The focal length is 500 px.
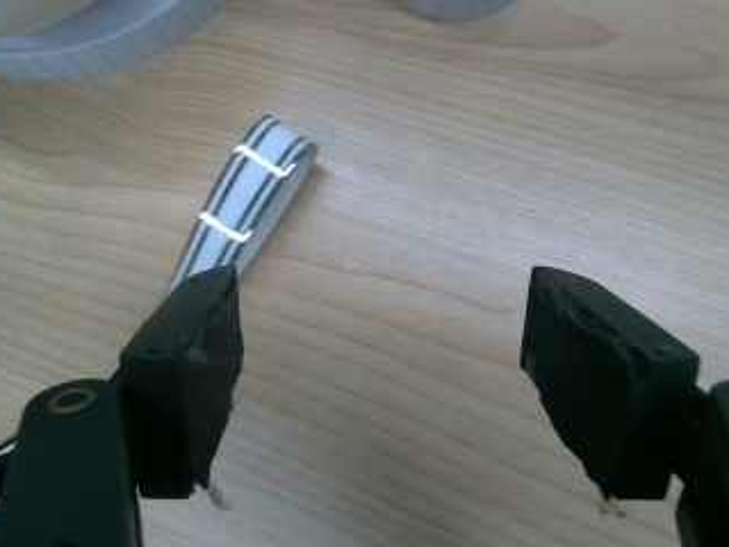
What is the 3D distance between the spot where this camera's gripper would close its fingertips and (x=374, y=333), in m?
0.046

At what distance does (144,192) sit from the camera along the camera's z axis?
16.2cm

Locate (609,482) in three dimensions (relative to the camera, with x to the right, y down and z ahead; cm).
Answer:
(3.6, 3.1, 7.4)

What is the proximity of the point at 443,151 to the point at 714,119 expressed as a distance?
0.276ft

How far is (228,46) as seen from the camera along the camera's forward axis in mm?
164

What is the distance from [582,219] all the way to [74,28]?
0.556 ft

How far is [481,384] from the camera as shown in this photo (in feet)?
0.509

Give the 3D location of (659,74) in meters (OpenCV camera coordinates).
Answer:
(0.093, -0.063, 0.159)

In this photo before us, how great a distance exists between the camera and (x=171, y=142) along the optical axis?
0.163 m

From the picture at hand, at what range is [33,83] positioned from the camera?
6.53 inches

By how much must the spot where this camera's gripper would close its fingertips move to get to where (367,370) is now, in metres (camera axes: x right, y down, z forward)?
(-0.003, 0.024, 0.044)

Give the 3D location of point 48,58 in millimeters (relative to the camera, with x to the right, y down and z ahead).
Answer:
(-102, -69, 154)

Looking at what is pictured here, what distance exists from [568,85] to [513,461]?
119 mm

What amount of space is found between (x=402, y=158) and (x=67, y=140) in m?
0.114

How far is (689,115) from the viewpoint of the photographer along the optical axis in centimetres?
15.8

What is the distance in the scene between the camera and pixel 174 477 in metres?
0.071

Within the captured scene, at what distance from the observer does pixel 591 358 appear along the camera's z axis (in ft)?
0.261

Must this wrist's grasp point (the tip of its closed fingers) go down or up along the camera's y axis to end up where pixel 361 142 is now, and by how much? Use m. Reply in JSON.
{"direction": "up", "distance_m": 0.049}

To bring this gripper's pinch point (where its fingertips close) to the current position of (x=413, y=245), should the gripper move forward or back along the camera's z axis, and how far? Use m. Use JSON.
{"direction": "forward", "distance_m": 0.046}

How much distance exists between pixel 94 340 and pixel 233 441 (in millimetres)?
57

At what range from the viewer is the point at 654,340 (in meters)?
0.072

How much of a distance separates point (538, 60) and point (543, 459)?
12.5 centimetres
